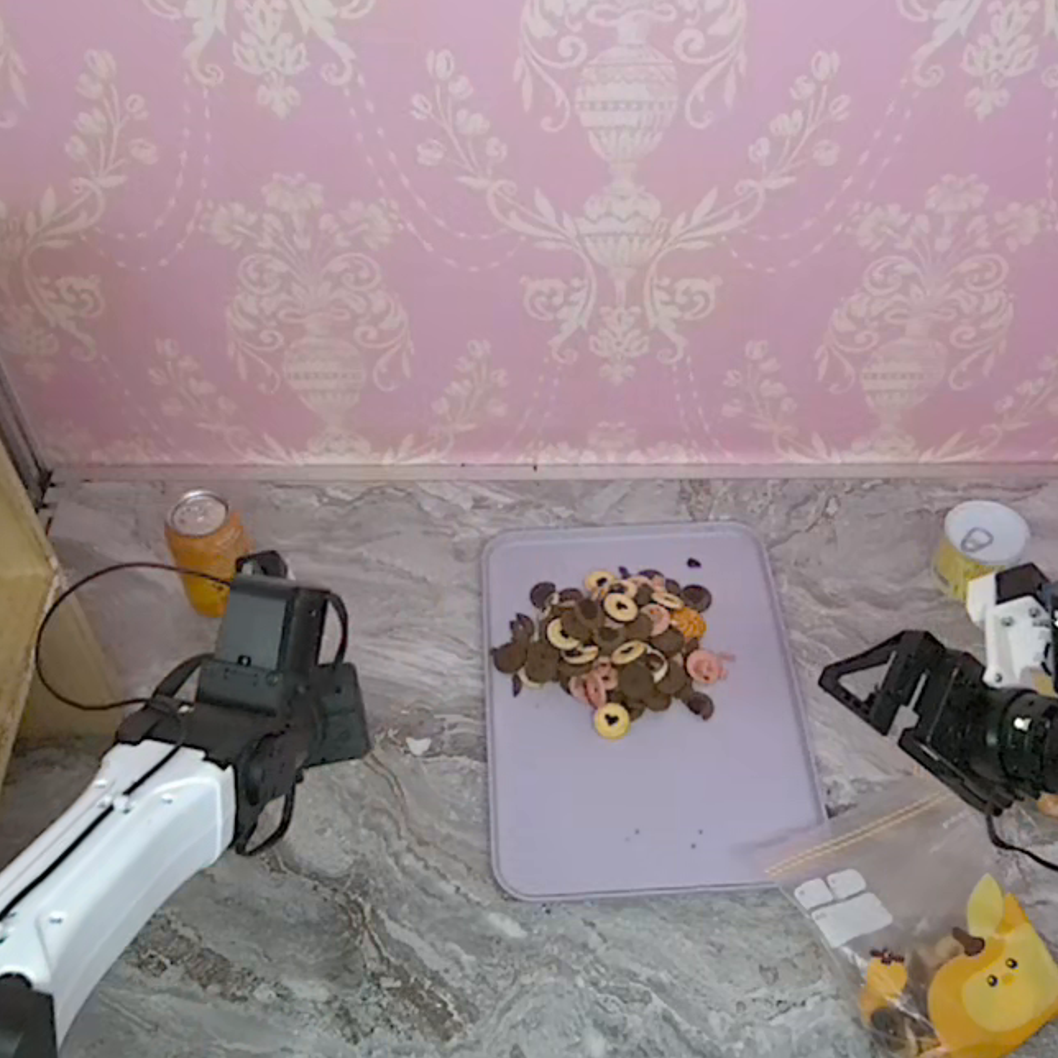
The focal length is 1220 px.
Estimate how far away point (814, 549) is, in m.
1.17
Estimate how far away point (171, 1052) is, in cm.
87.6
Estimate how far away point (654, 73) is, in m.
0.94
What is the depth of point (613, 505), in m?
1.21
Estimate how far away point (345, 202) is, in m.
1.03
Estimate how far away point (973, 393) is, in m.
1.19
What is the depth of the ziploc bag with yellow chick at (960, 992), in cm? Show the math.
Endpoints: (875, 1049), (1046, 935)
Real size ≈ 14.7 cm
Apparent size = √((1046 − 875)² + (1049 − 935)²) = 206 px
Distance from the camera = focal length × real size ÷ apparent size = 1220 × 14.7 ÷ 206 = 87.1 cm
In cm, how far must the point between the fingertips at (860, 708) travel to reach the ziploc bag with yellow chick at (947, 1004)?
21.2
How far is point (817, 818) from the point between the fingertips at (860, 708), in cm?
16.5
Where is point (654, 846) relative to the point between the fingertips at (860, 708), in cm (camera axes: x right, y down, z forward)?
-13.0, 12.2, 12.7
